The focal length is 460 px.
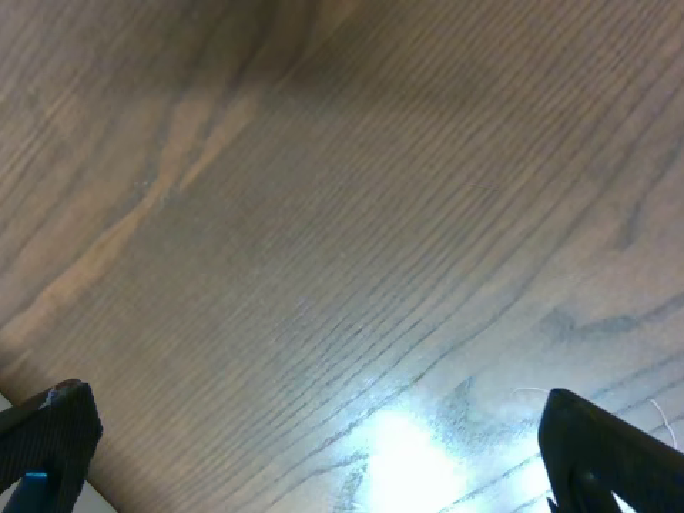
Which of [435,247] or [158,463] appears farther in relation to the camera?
[158,463]

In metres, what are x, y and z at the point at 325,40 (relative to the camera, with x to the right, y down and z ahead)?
(-0.009, -0.111, 0.236)

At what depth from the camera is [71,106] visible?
0.251 meters

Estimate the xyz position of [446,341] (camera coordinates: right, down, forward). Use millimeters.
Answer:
(55, 45, 250)

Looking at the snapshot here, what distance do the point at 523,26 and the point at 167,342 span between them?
0.252 meters

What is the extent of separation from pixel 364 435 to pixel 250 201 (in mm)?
145

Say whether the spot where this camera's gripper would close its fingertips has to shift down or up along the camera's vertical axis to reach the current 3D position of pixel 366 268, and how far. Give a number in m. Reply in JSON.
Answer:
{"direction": "up", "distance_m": 0.028}

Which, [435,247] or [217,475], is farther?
[217,475]

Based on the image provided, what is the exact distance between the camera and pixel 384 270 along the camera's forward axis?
0.813 ft

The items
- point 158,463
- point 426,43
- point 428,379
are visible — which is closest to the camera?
point 426,43

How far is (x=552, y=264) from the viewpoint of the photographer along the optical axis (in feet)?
0.789

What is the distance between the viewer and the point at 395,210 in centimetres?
24.4

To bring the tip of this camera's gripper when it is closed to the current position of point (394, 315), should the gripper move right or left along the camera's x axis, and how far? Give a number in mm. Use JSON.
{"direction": "right", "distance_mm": 34}

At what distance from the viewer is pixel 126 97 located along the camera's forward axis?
0.248m

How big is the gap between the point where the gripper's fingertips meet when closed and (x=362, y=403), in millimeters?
171

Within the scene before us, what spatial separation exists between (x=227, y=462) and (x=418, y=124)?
21.9cm

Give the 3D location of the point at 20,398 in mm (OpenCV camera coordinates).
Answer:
(-202, 89, 276)

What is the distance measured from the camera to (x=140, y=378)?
268mm

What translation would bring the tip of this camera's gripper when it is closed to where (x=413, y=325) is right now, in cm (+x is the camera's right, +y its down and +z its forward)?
(4.4, 0.2, 15.5)

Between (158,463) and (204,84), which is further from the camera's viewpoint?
(158,463)

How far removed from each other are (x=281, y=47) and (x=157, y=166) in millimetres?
93

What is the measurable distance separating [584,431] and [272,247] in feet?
0.624

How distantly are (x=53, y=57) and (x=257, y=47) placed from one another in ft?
0.390

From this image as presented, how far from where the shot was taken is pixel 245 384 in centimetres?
26.2

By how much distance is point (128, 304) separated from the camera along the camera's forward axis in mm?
263

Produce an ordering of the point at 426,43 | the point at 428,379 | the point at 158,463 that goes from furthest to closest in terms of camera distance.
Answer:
the point at 158,463 > the point at 428,379 > the point at 426,43

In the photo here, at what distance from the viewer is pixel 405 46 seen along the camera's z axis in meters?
0.233
